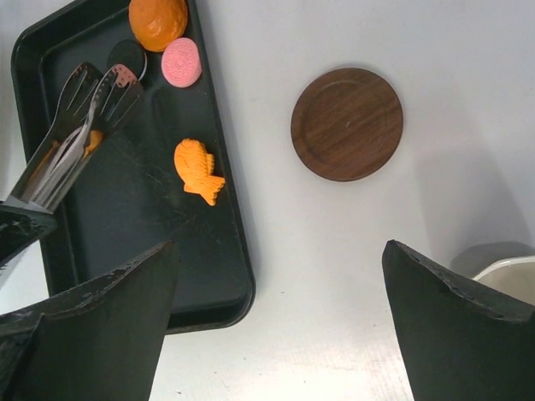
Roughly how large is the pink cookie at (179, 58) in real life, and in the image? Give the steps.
Physical size ~ 4.5 cm
Edge pixels: (176, 39), (185, 87)
Size in the image = sqrt((185 - 176)**2 + (87 - 39)**2) = 49 px
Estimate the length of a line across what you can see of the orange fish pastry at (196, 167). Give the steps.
Physical size ~ 6.5 cm
Edge pixels: (183, 139), (213, 205)
Size in the image = sqrt((213 - 183)**2 + (205 - 139)**2) = 72 px
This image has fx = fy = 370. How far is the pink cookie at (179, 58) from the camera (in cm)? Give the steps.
Depth = focal length * physical size / size in the image = 370 * 4.5 / 49 = 34.0 cm
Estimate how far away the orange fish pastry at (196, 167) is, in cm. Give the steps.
Depth = focal length * physical size / size in the image = 370 * 6.5 / 72 = 33.4 cm
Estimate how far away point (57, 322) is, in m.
0.071
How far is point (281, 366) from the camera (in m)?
0.319
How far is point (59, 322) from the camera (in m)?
0.071
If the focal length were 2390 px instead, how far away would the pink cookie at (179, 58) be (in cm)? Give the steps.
Depth = focal length * physical size / size in the image = 2390 * 4.5 / 49 = 219.5 cm
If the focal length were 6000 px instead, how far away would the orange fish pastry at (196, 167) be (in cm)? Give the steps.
Depth = focal length * physical size / size in the image = 6000 * 6.5 / 72 = 541.7 cm
